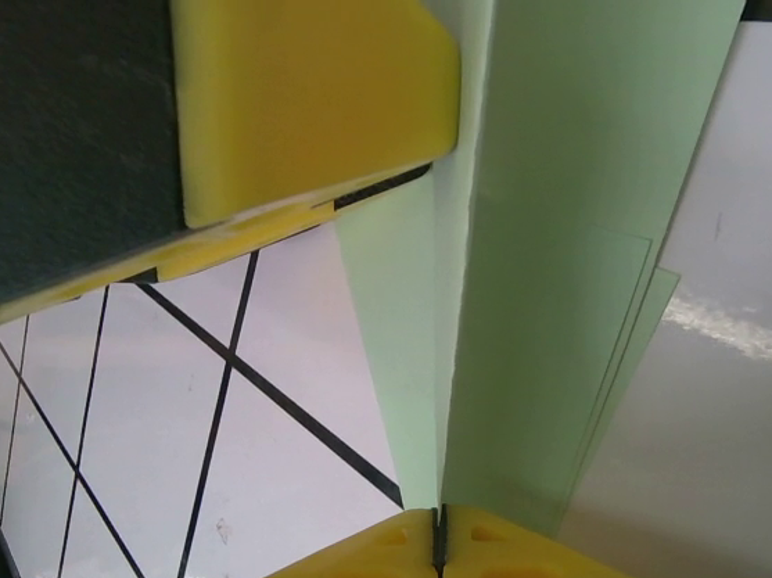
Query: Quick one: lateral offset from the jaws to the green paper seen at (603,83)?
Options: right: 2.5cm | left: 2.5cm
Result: right: 2.5cm
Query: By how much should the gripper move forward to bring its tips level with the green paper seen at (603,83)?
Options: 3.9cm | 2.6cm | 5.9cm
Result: 2.6cm
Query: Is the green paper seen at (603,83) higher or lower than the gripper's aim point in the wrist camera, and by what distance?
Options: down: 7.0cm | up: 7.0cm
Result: up: 7.0cm
